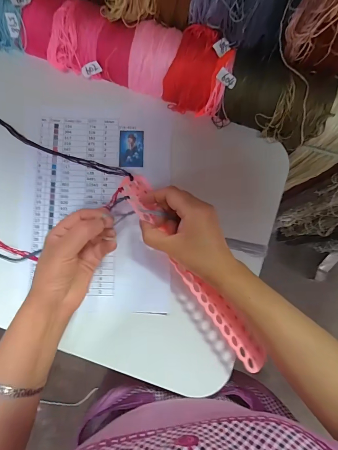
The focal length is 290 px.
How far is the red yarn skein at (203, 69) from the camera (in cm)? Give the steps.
Edges: (207, 26), (179, 112)
Actual size ≈ 12.7 cm
Size in pixels = sqrt((207 - 179)^2 + (112 - 26)^2) = 90 px
Depth = focal length * actual size / size in pixels = 290 * 12.7 / 90 = 40.9 cm
